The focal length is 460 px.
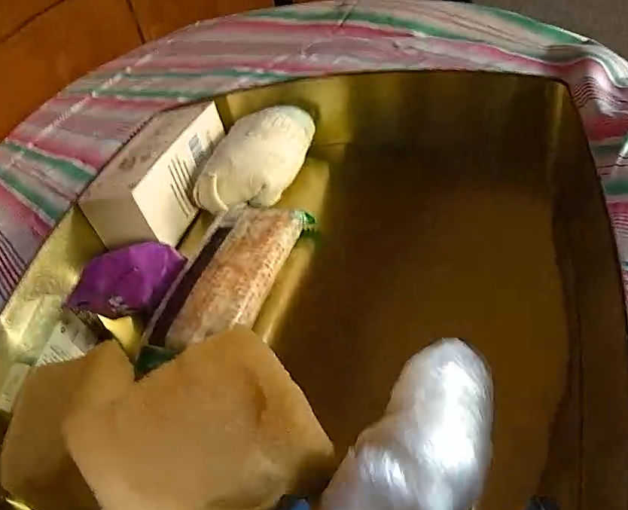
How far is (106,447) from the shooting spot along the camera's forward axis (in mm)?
123

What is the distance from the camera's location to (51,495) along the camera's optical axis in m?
0.15

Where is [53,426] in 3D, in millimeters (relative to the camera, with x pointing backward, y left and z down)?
(-160, 110, 59)

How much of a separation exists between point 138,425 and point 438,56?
386mm

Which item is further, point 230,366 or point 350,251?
point 350,251

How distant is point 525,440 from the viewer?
14.7cm

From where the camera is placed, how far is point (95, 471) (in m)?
0.12

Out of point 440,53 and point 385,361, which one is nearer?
point 385,361

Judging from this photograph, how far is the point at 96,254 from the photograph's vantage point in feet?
0.91

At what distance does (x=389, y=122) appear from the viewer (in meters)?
0.29

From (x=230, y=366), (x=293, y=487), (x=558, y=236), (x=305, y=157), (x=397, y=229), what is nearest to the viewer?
(x=293, y=487)

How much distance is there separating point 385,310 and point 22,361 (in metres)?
0.19

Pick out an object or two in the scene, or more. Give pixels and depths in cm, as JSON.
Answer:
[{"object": "sponge", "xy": [192, 444], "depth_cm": 12.4}, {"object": "gold tray", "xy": [599, 338], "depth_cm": 13.8}]

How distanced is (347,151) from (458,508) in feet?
0.79

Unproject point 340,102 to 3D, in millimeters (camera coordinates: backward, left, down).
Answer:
(-290, -13, -100)

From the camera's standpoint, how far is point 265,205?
0.891ft

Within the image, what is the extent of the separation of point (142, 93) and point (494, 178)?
0.46m

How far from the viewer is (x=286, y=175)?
0.869 ft
